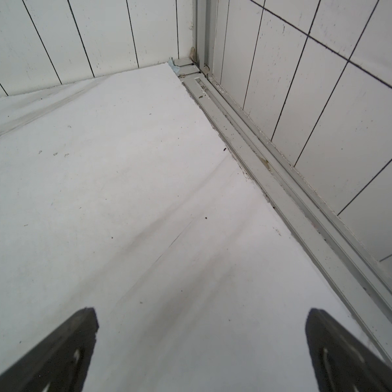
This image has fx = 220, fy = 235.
The lateral offset of the aluminium rail at pixel column 287, row 190 from the gripper fingertips is 10.1cm right.
